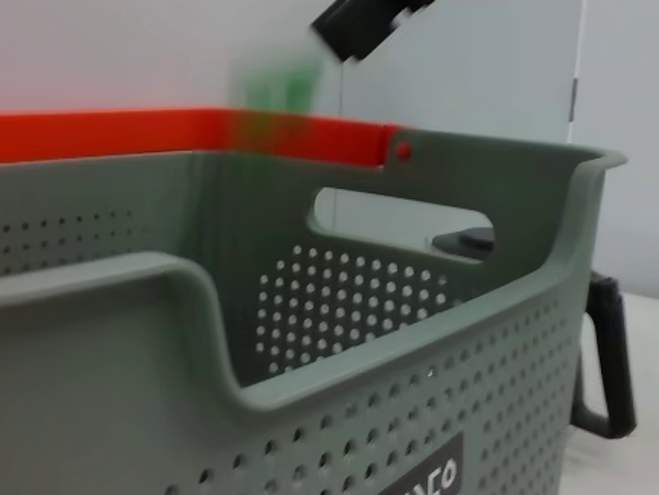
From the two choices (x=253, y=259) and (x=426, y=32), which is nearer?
(x=253, y=259)

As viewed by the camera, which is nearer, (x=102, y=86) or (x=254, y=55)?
(x=102, y=86)

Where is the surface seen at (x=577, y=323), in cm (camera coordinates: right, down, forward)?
(10.4, 3.2, 39.0)

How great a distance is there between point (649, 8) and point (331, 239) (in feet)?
1.783

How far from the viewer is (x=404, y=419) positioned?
265 millimetres

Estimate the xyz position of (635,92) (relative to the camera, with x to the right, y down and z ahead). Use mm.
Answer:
(300, -153, 913)

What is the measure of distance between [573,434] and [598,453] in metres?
0.027

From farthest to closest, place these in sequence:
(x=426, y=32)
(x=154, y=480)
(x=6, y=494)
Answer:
(x=426, y=32)
(x=154, y=480)
(x=6, y=494)

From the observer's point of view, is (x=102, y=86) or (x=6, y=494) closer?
(x=6, y=494)

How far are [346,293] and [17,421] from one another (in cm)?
34.8

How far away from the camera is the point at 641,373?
0.703m

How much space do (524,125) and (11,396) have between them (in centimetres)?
76.7

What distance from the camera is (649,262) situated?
929 millimetres

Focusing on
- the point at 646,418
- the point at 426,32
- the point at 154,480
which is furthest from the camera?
the point at 426,32

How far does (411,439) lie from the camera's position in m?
0.270

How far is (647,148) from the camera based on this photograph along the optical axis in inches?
35.99

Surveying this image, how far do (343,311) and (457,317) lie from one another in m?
0.239

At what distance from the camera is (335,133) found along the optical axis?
0.494 m

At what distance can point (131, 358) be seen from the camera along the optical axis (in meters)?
0.178

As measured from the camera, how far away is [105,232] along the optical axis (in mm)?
481

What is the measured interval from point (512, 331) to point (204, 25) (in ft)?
0.971

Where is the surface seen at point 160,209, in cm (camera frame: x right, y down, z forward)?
(-9.2, -2.1, 50.5)

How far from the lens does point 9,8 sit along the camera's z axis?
43.5cm
